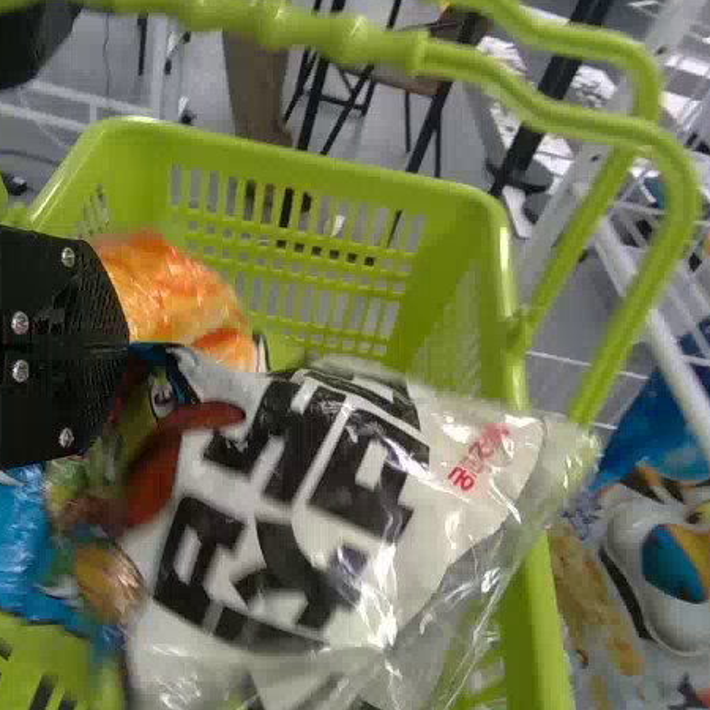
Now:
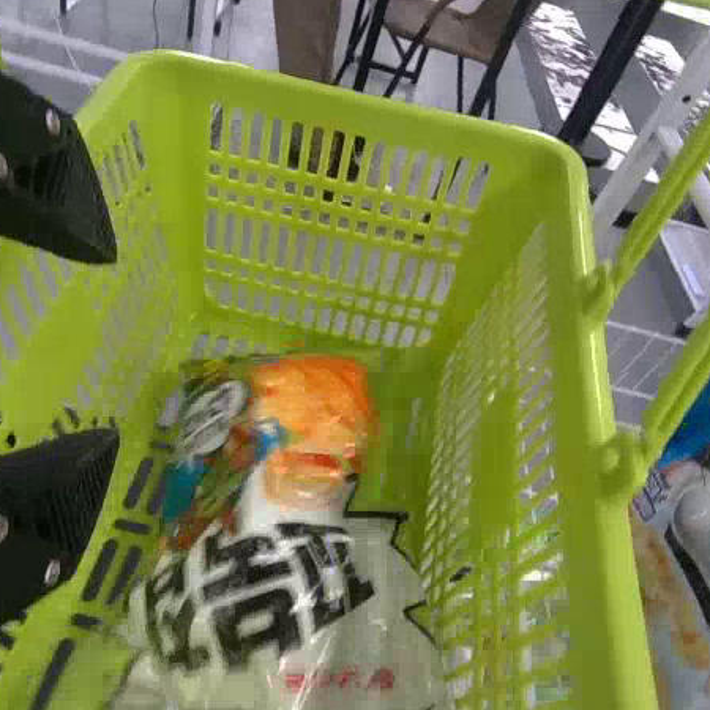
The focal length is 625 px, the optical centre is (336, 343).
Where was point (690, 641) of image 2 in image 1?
[623, 650]
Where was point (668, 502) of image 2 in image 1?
[600, 521]
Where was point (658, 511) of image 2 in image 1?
[592, 530]
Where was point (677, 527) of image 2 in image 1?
[609, 545]
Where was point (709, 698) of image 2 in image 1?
[642, 701]
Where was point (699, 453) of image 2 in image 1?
[626, 475]
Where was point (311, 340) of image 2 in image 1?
hidden
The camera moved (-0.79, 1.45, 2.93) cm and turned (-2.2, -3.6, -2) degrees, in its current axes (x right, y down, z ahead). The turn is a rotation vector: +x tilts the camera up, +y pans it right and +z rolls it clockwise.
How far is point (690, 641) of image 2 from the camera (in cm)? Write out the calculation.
Match in image 1: (623, 650)
Lens distortion: small
Corrected for the turn = (623, 650) rotated by (2.2, 3.6, 2) degrees = (655, 640)
Parallax in x = 655 - 690 = -35 px
Pixels from centre = 655 - 336 = 319 px
Depth = (focal length × move right - pixels from centre × move ahead) / parallax = (625 × (-0.79) - 319 × 2.93) / (-35) = (-493.75 - 934.67) / (-35) = -1428.42 / (-35) = 40.8 cm
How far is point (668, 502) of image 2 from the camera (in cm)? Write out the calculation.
Match in image 1: (600, 521)
Lens distortion: small
Corrected for the turn = (600, 521) rotated by (2.2, 3.6, 2) degrees = (638, 510)
Parallax in x = 638 - 668 = -30 px
Pixels from centre = 638 - 336 = 302 px
Depth = (focal length × move right - pixels from centre × move ahead) / parallax = (625 × (-0.79) - 302 × 2.93) / (-30) = (-493.75 - 884.86) / (-30) = -1378.61 / (-30) = 46.0 cm
